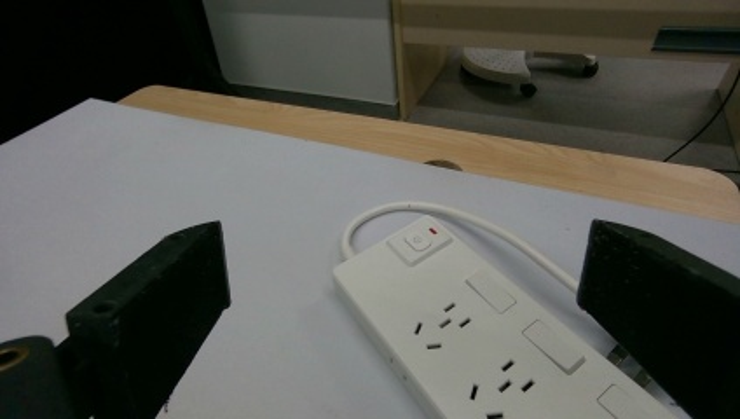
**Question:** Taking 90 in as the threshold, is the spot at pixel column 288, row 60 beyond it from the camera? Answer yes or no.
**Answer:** no

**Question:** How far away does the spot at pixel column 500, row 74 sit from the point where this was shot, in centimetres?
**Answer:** Somewhere near 166.7 cm.

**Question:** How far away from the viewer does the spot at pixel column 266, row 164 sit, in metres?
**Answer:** Estimated at 0.398 m.

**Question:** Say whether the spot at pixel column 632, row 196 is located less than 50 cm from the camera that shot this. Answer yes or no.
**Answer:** yes

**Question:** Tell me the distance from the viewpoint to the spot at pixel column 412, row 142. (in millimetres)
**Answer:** Around 437 mm.

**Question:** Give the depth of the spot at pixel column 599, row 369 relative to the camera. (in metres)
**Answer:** 0.188 m from the camera.

